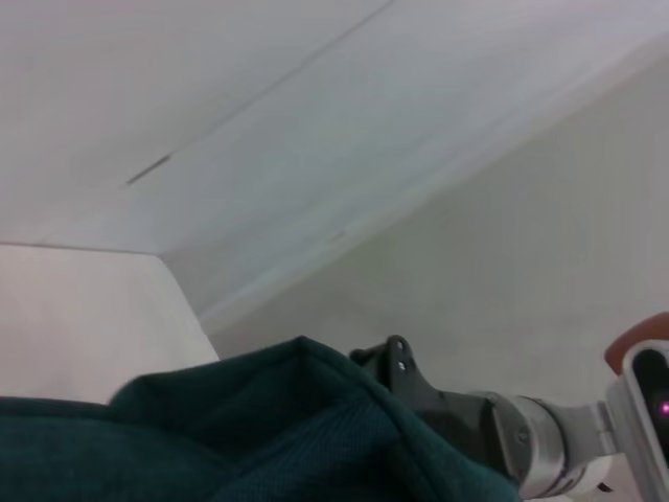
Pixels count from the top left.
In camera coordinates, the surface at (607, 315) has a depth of 1.60 meters.
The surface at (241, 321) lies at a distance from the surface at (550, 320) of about 0.81 meters.
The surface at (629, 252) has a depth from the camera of 1.58 meters.
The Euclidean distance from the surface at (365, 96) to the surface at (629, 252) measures 1.17 meters.
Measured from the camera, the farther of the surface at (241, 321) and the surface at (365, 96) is the surface at (241, 321).
